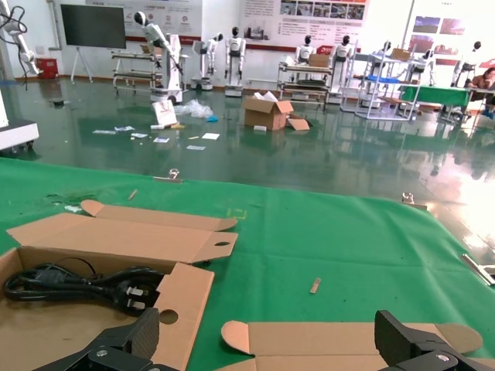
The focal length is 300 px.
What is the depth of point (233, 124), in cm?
422.2
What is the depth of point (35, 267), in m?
0.392
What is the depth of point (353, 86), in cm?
535.1
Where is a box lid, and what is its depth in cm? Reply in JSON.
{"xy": [64, 231], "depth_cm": 46.2}
